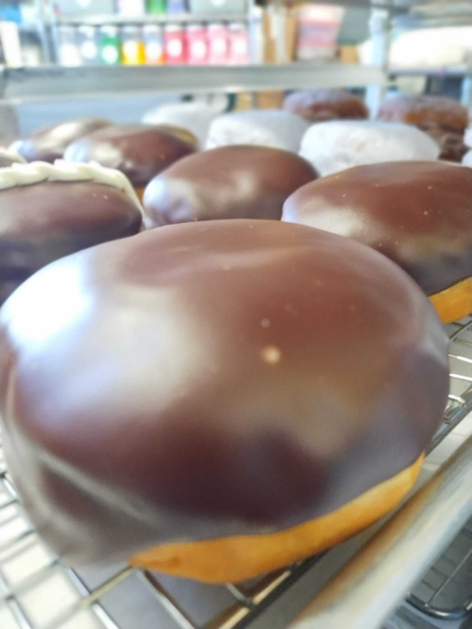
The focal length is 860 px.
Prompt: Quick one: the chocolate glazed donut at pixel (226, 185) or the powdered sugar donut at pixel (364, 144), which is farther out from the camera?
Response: The powdered sugar donut

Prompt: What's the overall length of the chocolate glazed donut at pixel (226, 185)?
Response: 9.4 centimetres

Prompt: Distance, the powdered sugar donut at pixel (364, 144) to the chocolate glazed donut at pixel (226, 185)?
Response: 12.5 centimetres

